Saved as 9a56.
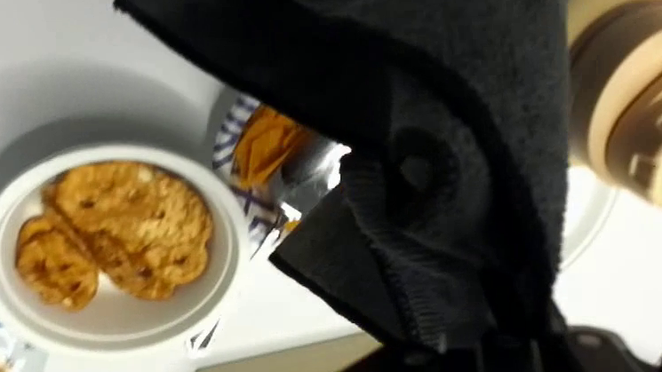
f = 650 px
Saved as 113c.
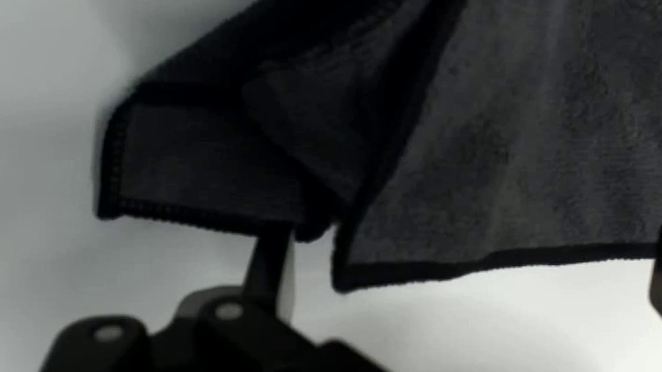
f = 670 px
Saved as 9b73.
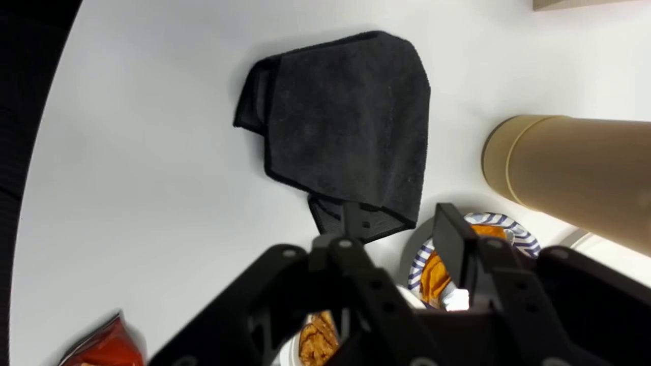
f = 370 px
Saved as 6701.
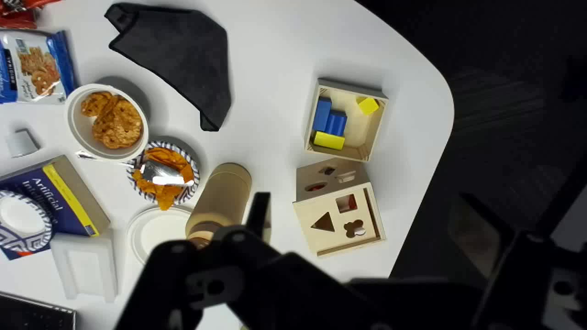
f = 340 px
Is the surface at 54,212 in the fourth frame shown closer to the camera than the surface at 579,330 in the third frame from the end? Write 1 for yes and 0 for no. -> 0
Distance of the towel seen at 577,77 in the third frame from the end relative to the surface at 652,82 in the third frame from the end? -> Approx. 2.9 cm
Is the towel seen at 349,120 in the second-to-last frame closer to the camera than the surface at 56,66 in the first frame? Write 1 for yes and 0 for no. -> 1
